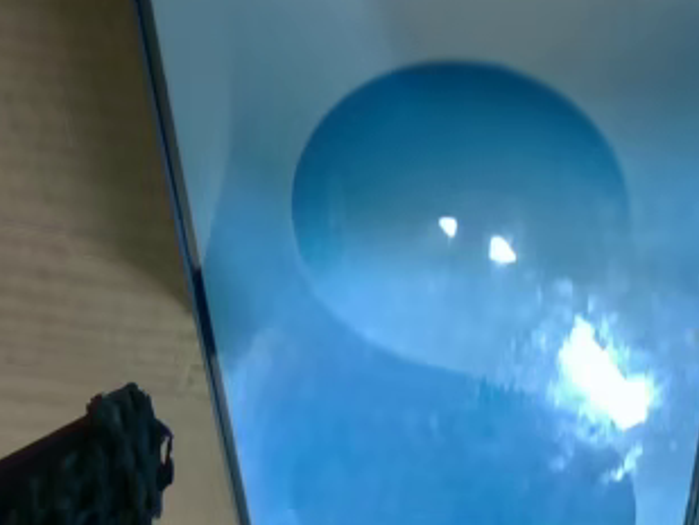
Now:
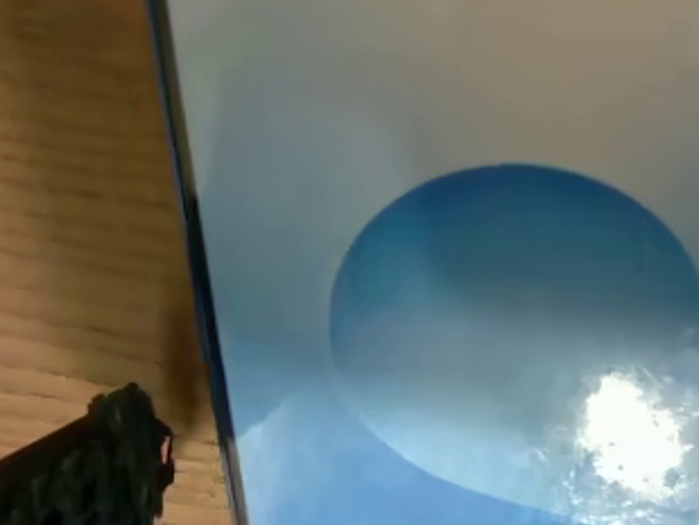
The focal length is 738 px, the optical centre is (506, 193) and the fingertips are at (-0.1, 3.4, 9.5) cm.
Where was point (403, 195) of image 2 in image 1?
[356, 89]
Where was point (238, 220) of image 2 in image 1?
[208, 114]
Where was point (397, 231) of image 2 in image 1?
[351, 123]
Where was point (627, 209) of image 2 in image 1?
[554, 102]
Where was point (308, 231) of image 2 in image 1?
[271, 123]
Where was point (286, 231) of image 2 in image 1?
[251, 126]
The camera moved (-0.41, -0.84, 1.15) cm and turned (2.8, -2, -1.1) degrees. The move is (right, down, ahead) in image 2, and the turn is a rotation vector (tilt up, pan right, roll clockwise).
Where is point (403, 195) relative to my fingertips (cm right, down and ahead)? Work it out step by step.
In image 1: (356, 89)
Lens distortion: small
Without the rotation = (356, 89) rotated by (-2.8, 2, 1.1) degrees = (385, 124)
Shift in y = 124 − 195 = -71 px
Pixels from centre = 124 − 193 = -69 px
Depth = (focal length × move down − pixels from centre × move ahead) / shift = (738 × (-0.84) − (-69) × 1.15) / (-71) = (-619.92 − (-79.35)) / (-71) = -540.57 / (-71) = 7.6 cm
Right of the camera = (x − centre x) × depth / focal length = (403 − 506) × 7.6 / 738 = -1.1 cm
Down from the camera = (y − centre y) × depth / focal length = (195 − 193) × 7.6 / 738 = 0.0 cm
Offset = (right, down, depth) − fingertips = (-1.1, 0.0, 7.6) − (-0.1, 3.4, 9.5) = (-1.0, -3.4, -1.9) cm
Would the fingertips close on that exact spot? no
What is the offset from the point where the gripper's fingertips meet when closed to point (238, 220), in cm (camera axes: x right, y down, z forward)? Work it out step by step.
In image 1: (208, 114)
Lens distortion: small
Without the rotation = (208, 114) rotated by (-2.8, 2, 1.1) degrees = (240, 146)
Shift in y = 146 − 220 = -74 px
Pixels from centre = 146 − 193 = -47 px
Depth = (focal length × move down − pixels from centre × move ahead) / shift = (738 × (-0.84) − (-47) × 1.15) / (-74) = (-619.92 − (-54.05)) / (-74) = -565.87 / (-74) = 7.6 cm
Right of the camera = (x − centre x) × depth / focal length = (238 − 506) × 7.6 / 738 = -2.8 cm
Down from the camera = (y − centre y) × depth / focal length = (220 − 193) × 7.6 / 738 = 0.3 cm
Offset = (right, down, depth) − fingertips = (-2.8, 0.3, 7.6) − (-0.1, 3.4, 9.5) = (-2.7, -3.1, -1.9) cm
Would the fingertips close on that exact spot? no
